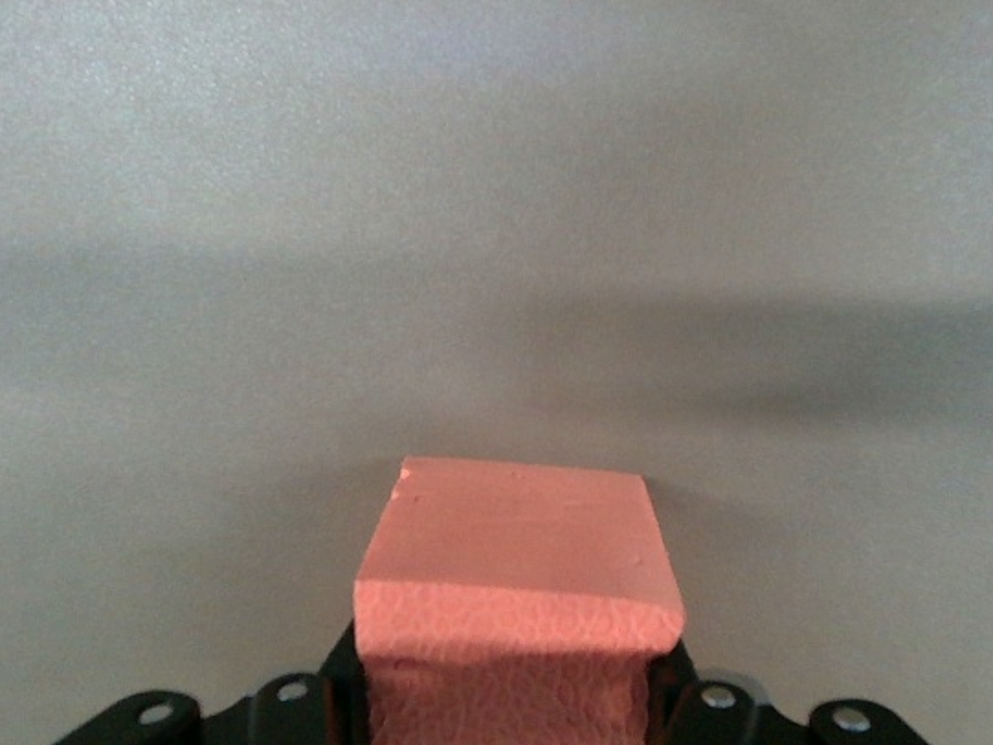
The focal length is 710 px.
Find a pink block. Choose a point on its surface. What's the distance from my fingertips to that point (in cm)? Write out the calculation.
Where the fingertips would meet: at (517, 652), depth ≈ 16.4 cm
Pink block: at (516, 600), depth ≈ 12.7 cm
Forward = object depth - fingertip depth = 12.7 - 16.4 = -3.7 cm
Right of the fingertips ≈ 0.2 cm
Down from the fingertips ≈ -2.3 cm
Distance = √(forward² + right² + down²) = √((-3.7)² + 0.2² + (-2.3)²) = 4.4 cm
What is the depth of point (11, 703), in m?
0.189
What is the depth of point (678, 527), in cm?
18.3
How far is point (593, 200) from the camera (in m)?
0.161
